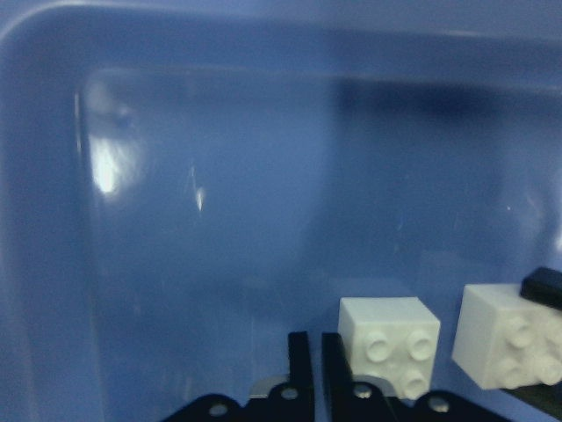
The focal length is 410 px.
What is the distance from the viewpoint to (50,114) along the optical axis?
0.403 feet

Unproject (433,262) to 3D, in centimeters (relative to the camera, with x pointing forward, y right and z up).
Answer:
(16.4, 6.0, -2.0)

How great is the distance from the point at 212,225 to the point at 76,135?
5.3 cm

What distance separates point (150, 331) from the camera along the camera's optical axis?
0.155m

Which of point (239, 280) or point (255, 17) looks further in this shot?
point (239, 280)

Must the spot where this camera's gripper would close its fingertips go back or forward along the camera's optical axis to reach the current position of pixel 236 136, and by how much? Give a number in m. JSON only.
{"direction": "back", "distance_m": 0.019}

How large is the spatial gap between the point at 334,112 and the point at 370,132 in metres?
0.015

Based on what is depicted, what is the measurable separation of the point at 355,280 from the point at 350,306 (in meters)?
0.011

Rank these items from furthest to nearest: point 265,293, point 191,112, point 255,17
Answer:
point 265,293
point 191,112
point 255,17

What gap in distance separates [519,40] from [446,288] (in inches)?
3.75

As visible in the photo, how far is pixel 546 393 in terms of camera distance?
145mm

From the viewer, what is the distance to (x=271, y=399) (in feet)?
0.364

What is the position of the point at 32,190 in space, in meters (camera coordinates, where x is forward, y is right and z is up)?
(0.120, -0.074, 0.007)

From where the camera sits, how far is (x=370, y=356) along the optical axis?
0.144 metres

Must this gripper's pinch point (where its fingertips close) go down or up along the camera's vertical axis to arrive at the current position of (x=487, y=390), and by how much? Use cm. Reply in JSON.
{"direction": "down", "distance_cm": 2.4}

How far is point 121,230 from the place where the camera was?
14.4cm

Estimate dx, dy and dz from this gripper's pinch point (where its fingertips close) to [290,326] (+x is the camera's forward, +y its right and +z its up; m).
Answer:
(0.003, -0.010, 0.012)

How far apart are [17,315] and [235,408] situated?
72 mm

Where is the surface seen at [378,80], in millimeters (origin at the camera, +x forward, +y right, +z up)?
(141, 33, 46)

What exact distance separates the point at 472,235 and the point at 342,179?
60mm

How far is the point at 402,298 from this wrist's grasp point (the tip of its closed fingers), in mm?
42

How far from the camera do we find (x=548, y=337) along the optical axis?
0.467 ft

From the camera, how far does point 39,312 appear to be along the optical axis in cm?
12.9

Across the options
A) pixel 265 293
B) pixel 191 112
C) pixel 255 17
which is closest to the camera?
pixel 255 17

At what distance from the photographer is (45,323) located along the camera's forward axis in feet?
0.434

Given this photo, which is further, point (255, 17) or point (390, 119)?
point (390, 119)
